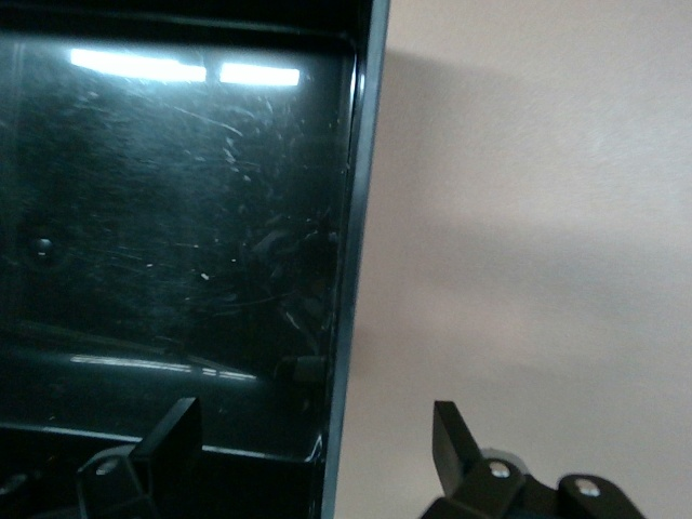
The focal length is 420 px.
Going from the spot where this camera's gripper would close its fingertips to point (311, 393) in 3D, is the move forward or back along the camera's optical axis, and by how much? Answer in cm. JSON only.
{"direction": "forward", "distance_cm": 6.3}

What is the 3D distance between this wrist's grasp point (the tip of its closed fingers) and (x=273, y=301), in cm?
7.1

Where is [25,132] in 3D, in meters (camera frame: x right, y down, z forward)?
(-0.157, -0.062, 0.201)

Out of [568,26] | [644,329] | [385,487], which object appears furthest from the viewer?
[385,487]

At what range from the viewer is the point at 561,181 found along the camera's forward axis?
0.197 m

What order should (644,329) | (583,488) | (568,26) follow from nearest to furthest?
(583,488)
(568,26)
(644,329)

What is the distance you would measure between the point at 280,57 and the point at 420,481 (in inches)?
9.29

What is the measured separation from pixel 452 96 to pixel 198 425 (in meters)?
0.173

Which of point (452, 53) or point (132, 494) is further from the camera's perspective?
point (452, 53)

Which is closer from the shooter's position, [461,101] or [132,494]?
[132,494]

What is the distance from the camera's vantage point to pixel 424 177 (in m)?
0.199

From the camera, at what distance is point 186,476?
13.8 centimetres

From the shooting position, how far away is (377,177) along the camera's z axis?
0.201m

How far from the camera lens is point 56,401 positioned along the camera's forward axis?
234mm

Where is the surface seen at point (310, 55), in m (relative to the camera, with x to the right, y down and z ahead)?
(-0.017, -0.093, 0.188)

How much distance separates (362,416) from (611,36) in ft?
0.719

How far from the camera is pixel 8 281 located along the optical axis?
0.720ft

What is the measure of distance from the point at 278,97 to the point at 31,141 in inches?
4.86

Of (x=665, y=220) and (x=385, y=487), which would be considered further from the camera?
(x=385, y=487)

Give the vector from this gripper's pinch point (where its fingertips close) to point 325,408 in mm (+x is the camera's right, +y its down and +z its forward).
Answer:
(-2, 21, 65)

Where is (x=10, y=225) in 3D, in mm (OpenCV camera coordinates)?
(-173, -18, 212)

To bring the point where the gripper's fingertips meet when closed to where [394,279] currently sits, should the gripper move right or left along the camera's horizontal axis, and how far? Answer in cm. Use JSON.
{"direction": "right", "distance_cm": 3.4}

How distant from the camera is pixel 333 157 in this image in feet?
0.648

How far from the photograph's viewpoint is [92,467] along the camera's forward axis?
10.8 centimetres

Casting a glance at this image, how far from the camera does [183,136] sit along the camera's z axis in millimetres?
198

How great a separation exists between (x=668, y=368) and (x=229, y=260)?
235mm

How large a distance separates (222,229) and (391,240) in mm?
84
